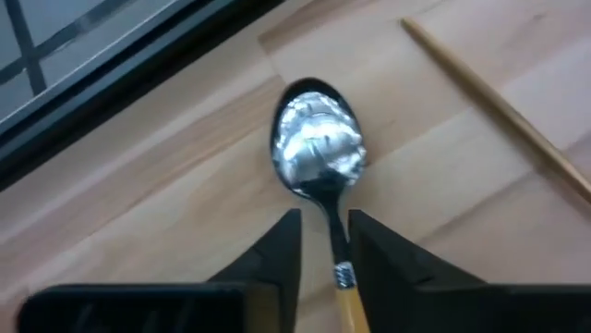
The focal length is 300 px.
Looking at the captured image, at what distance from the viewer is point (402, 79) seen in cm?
13.9

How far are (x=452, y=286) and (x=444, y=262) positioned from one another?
11 mm

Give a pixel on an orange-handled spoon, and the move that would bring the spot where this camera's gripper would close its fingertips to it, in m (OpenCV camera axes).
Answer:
[319, 151], offset (-0.002, -0.026, 0.007)

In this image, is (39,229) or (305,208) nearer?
(305,208)

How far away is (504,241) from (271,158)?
0.350 ft

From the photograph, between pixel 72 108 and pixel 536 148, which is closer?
pixel 536 148

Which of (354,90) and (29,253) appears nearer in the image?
(354,90)

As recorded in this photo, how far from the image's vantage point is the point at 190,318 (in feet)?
0.12

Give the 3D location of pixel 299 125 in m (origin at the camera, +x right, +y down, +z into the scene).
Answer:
(0.001, -0.018, 0.121)

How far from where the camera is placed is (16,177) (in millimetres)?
172

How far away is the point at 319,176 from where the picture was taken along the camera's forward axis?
0.12 meters

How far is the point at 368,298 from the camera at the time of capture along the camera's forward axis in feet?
0.27

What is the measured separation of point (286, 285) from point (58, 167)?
172 millimetres

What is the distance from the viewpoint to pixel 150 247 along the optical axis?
151 mm

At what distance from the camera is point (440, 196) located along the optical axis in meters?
0.13

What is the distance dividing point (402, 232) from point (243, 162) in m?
0.08

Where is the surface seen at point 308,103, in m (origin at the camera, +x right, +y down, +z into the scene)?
(0.004, -0.027, 0.125)

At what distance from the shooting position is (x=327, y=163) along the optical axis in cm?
11.5
